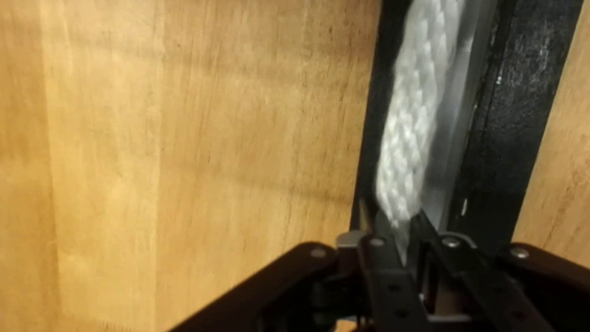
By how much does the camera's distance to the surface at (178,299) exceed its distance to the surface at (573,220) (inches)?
About 3.1 in.
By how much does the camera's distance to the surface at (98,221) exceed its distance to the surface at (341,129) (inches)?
About 2.4 in.
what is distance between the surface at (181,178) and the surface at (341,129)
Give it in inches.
About 4.2 in.
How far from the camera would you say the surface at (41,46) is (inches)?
About 10.1 in.
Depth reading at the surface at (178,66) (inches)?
About 9.5 in.
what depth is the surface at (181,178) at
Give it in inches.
About 10.3 in.
